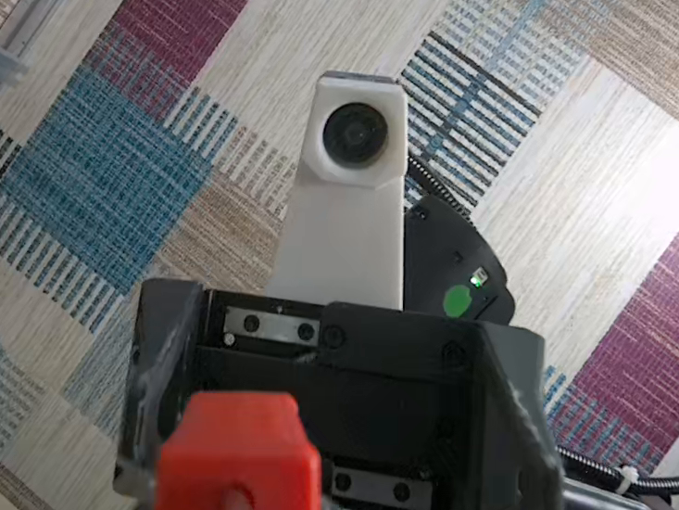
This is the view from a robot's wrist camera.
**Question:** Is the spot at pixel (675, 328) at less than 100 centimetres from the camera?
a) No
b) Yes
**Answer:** b) Yes

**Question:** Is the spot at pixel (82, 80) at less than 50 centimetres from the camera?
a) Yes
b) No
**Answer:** b) No

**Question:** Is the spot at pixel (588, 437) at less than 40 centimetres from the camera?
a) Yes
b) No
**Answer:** b) No

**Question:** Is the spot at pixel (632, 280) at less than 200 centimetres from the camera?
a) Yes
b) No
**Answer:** a) Yes

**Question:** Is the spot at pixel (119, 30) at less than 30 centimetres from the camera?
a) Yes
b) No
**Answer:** b) No

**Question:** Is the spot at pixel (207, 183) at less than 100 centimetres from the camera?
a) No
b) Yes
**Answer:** b) Yes

